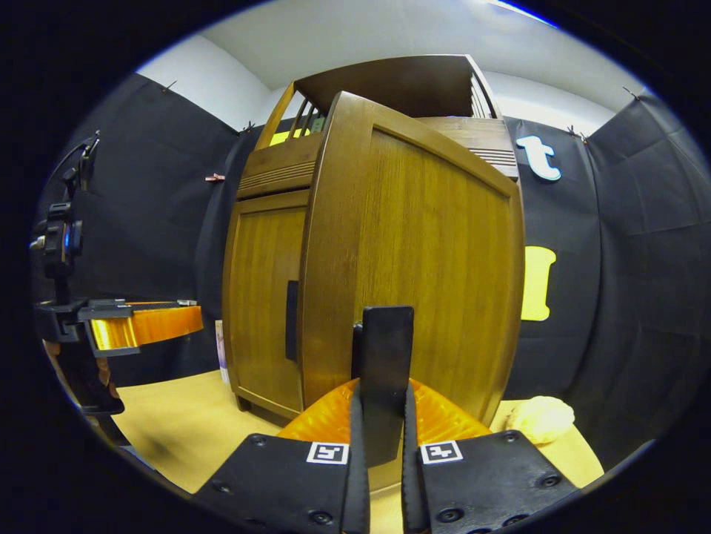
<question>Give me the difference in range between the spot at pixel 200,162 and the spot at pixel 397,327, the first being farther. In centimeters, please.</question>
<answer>58</answer>
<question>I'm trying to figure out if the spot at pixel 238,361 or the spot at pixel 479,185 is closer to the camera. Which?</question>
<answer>spot at pixel 479,185</answer>
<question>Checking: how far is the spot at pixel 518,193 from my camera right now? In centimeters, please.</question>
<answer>25</answer>
